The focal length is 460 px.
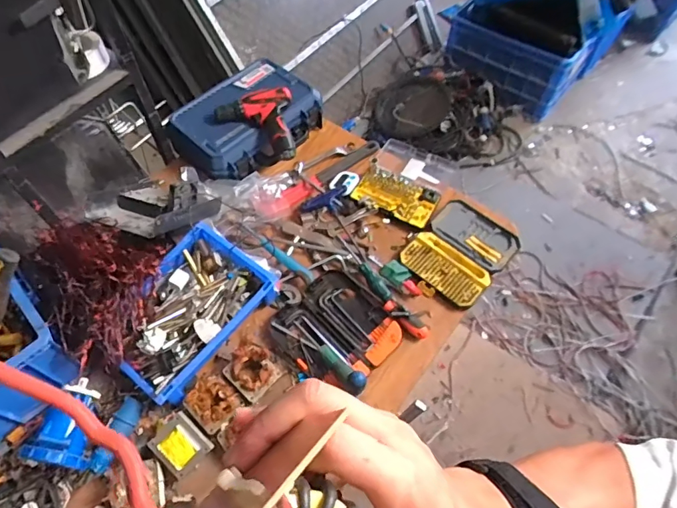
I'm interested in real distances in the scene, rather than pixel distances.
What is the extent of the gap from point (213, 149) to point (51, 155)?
565 millimetres

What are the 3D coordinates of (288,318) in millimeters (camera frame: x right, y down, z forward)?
(-103, 131, 935)

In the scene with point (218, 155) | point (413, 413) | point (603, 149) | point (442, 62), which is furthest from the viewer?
point (442, 62)

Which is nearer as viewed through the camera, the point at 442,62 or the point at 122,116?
the point at 122,116

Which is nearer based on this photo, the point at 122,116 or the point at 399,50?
the point at 122,116

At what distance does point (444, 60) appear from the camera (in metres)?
2.617

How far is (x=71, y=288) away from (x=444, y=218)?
2.556 ft

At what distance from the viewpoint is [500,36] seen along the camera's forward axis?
7.272 ft

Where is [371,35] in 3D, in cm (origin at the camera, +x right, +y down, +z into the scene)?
(15.8, -108.6, 230.7)

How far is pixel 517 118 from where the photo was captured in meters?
2.554

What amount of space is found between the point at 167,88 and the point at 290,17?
2.087 ft

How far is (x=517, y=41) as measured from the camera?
2.176 metres

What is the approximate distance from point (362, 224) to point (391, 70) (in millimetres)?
1624

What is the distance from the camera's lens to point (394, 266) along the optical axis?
39.33 inches

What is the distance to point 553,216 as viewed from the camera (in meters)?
2.197

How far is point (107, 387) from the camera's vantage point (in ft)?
2.812

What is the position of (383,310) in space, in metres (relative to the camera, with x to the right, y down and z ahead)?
(0.089, 0.116, 0.947)

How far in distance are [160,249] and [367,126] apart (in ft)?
5.383

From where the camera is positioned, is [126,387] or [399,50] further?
[399,50]

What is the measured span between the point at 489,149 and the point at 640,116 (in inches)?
32.35

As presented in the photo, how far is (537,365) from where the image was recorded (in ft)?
5.711

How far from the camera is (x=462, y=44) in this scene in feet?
8.083

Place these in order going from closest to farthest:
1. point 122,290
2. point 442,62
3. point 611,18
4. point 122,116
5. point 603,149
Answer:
point 122,290 < point 122,116 < point 611,18 < point 603,149 < point 442,62
